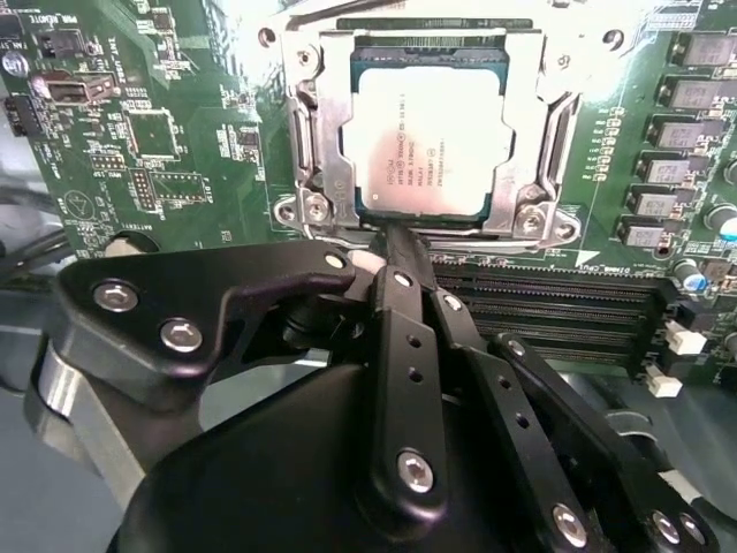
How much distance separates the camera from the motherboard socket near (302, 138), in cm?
~14.2 cm.
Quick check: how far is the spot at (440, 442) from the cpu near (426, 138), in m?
~0.091 m.
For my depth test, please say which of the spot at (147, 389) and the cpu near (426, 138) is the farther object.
The cpu near (426, 138).
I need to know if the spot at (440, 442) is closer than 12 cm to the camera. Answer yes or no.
Yes.
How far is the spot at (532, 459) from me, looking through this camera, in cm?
~7.8 cm.
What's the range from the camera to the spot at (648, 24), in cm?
~11.6 cm.
